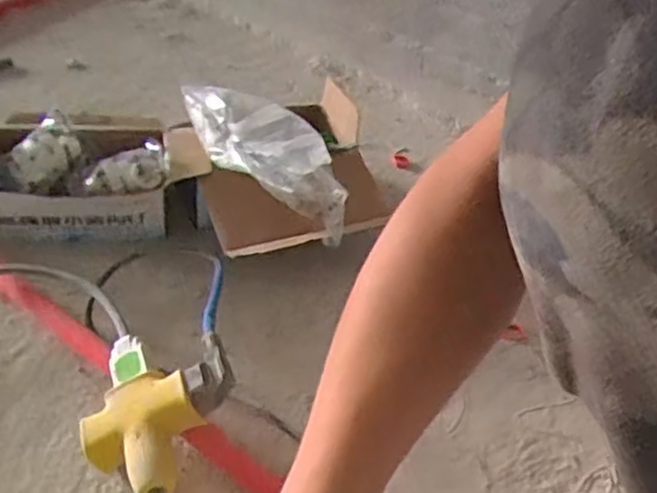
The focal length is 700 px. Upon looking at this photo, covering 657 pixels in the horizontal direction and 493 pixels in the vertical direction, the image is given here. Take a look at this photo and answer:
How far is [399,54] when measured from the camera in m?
0.955

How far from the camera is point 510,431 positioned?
59.6 centimetres

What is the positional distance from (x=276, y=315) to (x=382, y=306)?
292 millimetres

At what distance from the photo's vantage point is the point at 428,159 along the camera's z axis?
91.4cm

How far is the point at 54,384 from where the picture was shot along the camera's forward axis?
1.912 feet

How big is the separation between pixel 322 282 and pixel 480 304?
29.7 cm

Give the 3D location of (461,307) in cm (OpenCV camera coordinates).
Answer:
(7.5, 3.4, 39.3)

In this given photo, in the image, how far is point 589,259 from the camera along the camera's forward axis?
0.560ft

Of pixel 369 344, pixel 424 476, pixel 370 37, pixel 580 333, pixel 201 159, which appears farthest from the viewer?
pixel 370 37

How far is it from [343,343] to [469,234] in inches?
3.58

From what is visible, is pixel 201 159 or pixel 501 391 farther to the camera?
pixel 201 159

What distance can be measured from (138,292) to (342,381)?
0.330m

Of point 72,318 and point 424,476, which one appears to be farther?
point 72,318

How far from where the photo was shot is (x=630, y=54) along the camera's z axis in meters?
0.145

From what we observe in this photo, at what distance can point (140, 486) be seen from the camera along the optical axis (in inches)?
18.61

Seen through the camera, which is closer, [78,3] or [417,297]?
[417,297]

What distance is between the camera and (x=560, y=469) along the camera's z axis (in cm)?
57.0

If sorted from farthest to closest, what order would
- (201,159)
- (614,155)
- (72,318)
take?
1. (201,159)
2. (72,318)
3. (614,155)

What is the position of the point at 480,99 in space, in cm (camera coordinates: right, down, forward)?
(20.2, -19.5, 92.9)

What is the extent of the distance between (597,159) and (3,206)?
0.623m

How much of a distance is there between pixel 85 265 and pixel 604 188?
0.638 meters

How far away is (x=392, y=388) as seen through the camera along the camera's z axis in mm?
384

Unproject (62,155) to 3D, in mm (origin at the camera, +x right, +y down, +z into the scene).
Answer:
(-264, -90, 698)
